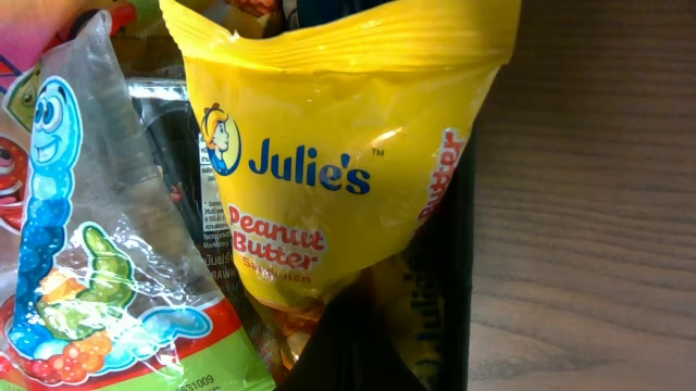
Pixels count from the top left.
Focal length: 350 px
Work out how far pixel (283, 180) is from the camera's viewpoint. 74mm.
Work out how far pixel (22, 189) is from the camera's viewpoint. 71mm.
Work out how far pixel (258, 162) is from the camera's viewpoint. 74mm.
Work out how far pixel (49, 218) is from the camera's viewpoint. 71mm.
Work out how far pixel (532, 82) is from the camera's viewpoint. 128mm.
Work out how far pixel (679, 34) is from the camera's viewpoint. 118mm.
